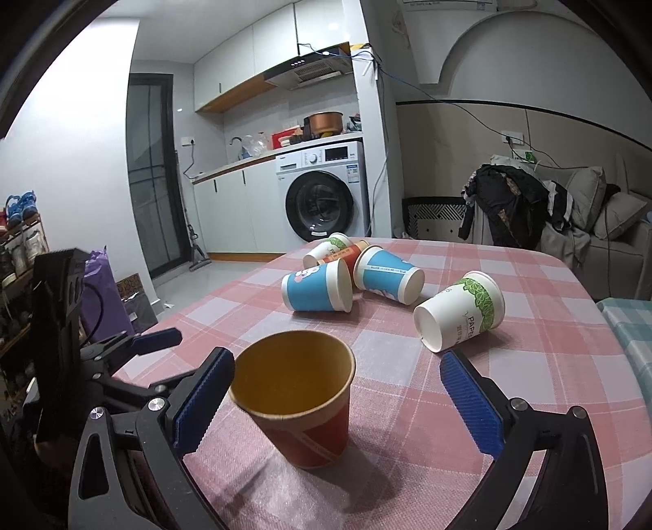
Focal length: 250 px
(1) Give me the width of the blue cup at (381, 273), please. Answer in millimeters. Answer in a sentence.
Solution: The blue cup at (381, 273) measures 58 millimeters across.
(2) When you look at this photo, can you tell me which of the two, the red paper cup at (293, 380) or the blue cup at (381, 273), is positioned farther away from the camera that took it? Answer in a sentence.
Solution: Of the two, the red paper cup at (293, 380) and the blue cup at (381, 273), the farther is the blue cup.
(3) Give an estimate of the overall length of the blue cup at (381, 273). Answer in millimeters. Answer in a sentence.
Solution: The longest visible dimension of the blue cup at (381, 273) is 101 millimeters.
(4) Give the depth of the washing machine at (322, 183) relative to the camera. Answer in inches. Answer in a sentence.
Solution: The depth of the washing machine at (322, 183) is 58.2 inches.
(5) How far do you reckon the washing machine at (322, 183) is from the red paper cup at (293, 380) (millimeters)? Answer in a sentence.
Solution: The distance from the washing machine at (322, 183) to the red paper cup at (293, 380) is 1483 millimeters.
